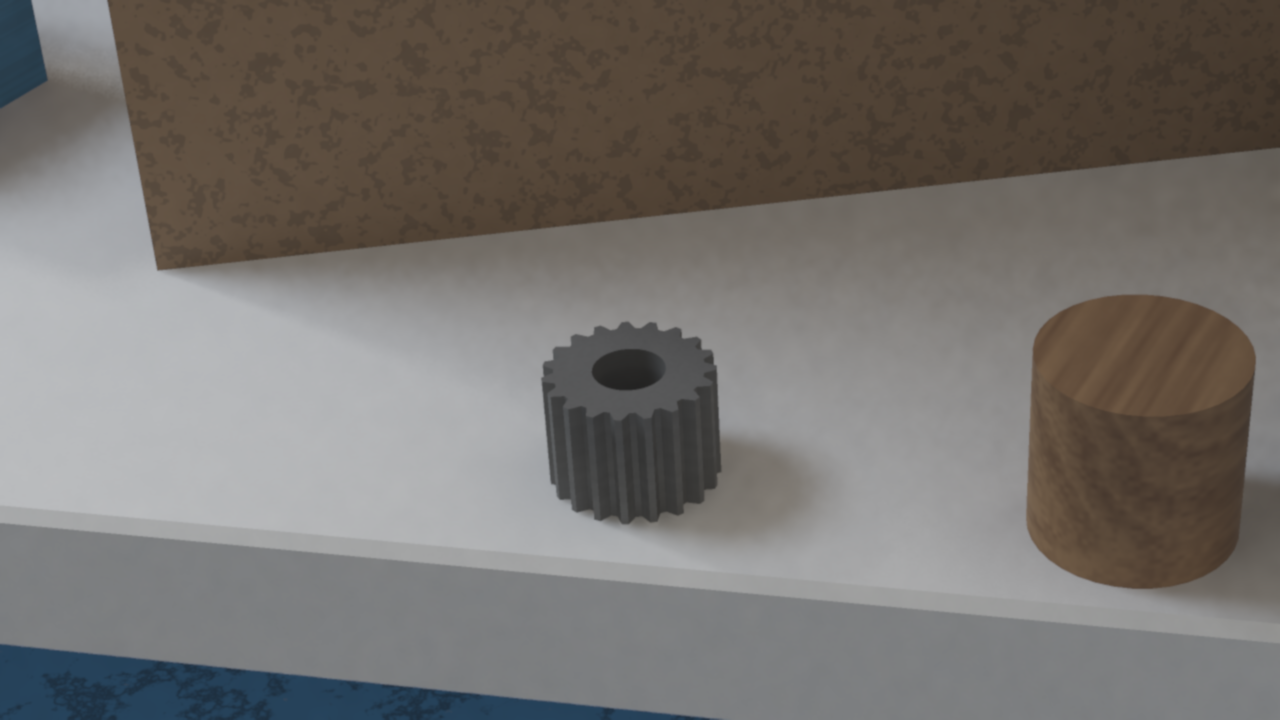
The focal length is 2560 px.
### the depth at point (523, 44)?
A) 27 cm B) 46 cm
B

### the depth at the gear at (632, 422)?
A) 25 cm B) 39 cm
B

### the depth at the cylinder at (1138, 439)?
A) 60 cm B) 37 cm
B

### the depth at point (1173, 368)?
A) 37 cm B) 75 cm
A

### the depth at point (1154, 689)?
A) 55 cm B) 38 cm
B

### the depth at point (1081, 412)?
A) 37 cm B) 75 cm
A

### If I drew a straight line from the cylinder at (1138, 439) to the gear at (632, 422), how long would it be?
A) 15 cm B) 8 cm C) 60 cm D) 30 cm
B

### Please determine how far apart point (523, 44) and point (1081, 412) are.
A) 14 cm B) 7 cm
A

